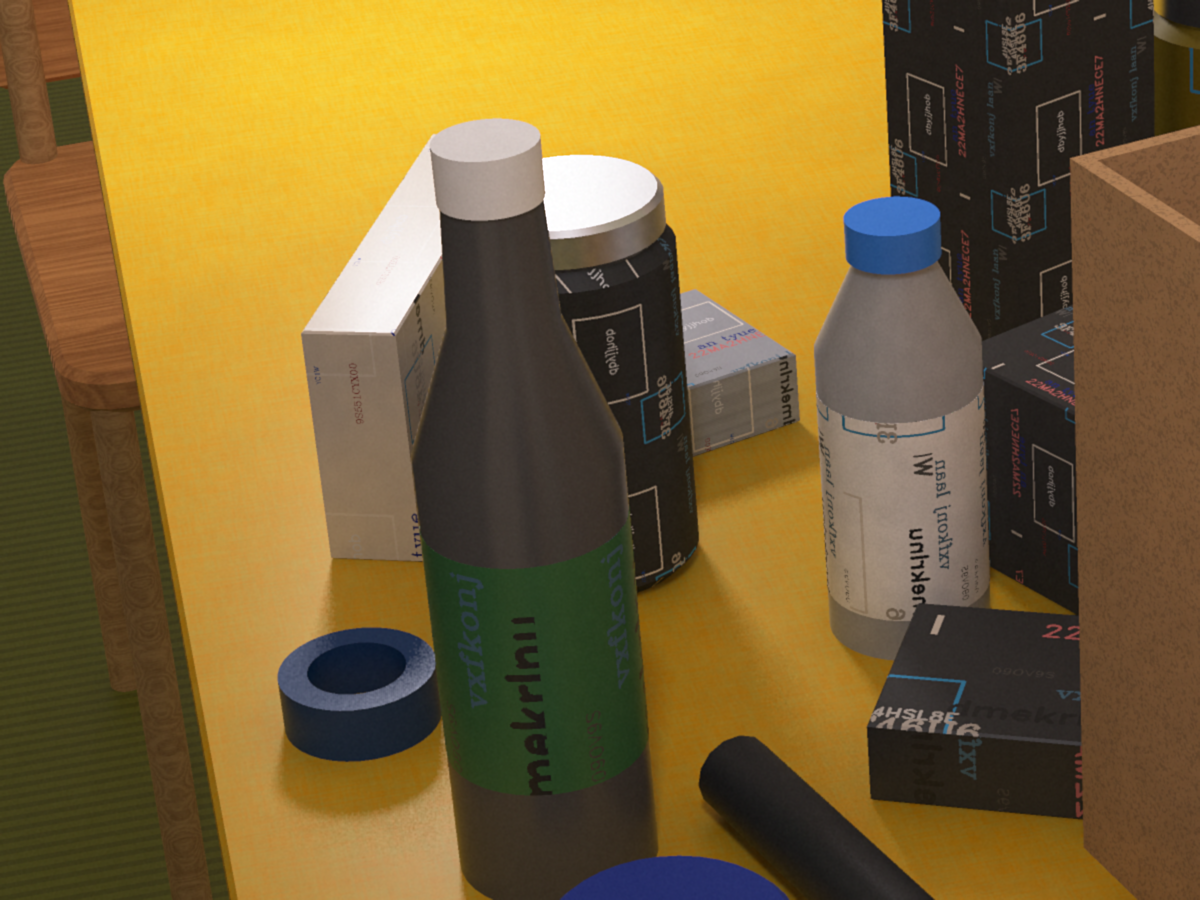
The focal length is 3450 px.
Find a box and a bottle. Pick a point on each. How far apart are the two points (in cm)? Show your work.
Box: at (982, 713), depth ~ 103.4 cm
Bottle: at (899, 432), depth ~ 107.8 cm
Gap across the image ~ 8.7 cm
Depth gap = 107.8 - 103.4 = 4.4 cm
Total distance = sqrt(gap across the image**2 + depth gap**2) = sqrt(8.7**2 + 4.4**2) = 9.7 cm
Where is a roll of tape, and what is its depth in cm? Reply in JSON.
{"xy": [349, 715], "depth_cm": 108.2}
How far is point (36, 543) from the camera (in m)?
3.007
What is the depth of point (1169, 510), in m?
0.912
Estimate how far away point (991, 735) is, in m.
1.023
